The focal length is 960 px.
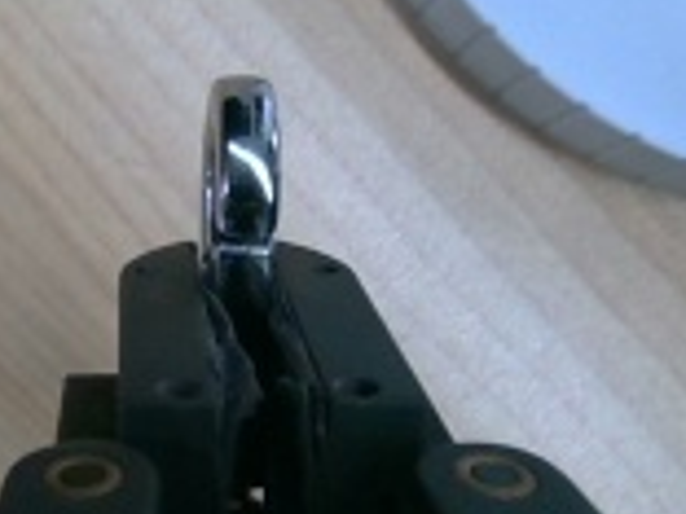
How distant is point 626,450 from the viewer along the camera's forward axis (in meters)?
0.18

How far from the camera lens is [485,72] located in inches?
6.96

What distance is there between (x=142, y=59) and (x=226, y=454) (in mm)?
102

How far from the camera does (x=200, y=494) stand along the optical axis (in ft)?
0.25

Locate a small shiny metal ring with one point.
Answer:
(239,155)

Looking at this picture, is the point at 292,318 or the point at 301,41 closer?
the point at 292,318

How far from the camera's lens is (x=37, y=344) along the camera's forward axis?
0.16m

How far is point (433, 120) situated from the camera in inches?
7.04

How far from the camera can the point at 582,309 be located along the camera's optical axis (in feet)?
0.60

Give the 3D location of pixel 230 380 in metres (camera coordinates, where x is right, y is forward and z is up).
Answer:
(-0.011, 0.091, -0.012)

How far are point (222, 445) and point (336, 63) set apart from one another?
107 mm

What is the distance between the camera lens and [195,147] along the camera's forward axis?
16.8 centimetres

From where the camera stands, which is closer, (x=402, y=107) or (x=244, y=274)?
(x=244, y=274)

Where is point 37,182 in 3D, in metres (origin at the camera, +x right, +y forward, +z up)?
(-0.053, 0.160, 0.013)

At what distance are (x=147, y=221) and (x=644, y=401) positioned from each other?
0.09 m

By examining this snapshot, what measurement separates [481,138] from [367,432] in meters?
0.11

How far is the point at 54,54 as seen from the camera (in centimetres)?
16.3

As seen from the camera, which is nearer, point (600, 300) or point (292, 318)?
point (292, 318)
